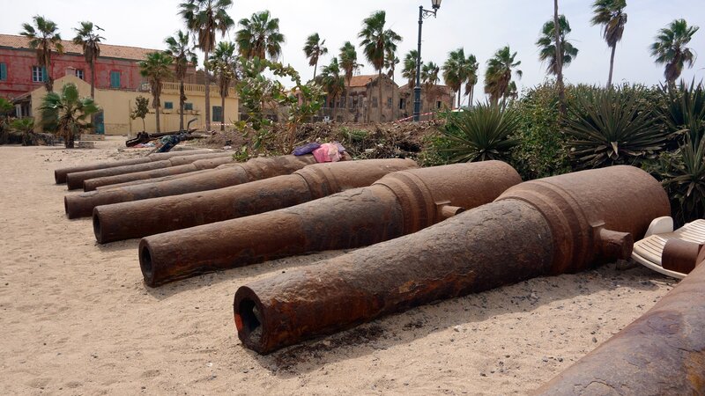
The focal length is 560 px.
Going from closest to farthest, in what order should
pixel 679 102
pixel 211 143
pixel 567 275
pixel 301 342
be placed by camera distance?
1. pixel 301 342
2. pixel 567 275
3. pixel 679 102
4. pixel 211 143

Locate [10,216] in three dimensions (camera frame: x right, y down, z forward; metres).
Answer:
(-5.79, 0.32, 9.39)

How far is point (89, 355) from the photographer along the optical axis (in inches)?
153

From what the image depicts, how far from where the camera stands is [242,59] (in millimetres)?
12438

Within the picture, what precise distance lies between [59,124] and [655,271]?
29.8 m

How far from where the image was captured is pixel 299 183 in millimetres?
7188

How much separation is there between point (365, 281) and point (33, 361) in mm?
2367

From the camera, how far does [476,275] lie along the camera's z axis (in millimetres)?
4215

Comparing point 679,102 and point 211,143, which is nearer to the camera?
point 679,102

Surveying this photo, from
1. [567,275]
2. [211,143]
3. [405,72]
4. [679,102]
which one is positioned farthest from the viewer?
[405,72]

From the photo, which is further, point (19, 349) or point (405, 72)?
point (405, 72)

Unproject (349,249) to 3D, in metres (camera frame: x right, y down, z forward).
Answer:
(-0.03, 0.55, 5.88)

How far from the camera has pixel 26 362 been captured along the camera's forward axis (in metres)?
3.83

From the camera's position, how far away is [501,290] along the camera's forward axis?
14.8 feet

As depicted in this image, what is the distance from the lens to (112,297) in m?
5.28

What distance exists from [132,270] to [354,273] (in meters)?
3.34

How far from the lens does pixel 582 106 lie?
8016mm

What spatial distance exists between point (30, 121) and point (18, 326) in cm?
3338

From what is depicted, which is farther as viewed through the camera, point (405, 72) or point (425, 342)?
point (405, 72)

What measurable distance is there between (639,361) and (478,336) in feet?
5.53

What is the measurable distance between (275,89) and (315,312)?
9.13 metres

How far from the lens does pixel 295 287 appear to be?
3.58 meters

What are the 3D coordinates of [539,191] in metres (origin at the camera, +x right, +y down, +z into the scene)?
(1.61, -0.06, 4.79)
